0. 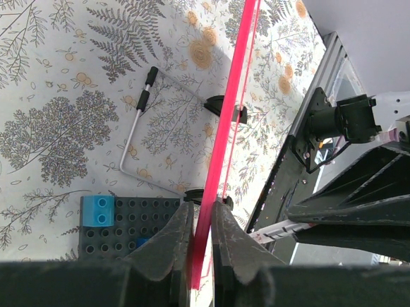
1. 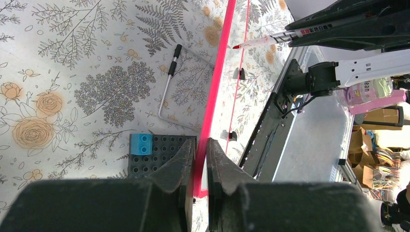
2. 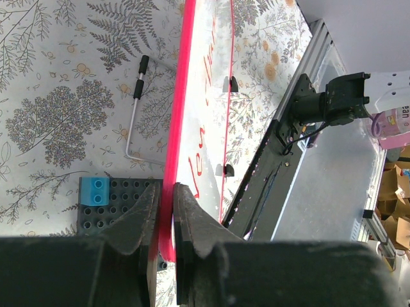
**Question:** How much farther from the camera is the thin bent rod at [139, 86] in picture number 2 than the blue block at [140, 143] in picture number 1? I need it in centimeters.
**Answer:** 6.3 cm.

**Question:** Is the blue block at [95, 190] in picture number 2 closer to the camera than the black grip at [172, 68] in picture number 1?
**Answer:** Yes.

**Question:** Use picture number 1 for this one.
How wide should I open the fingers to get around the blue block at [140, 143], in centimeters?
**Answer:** Approximately 3.4 cm.

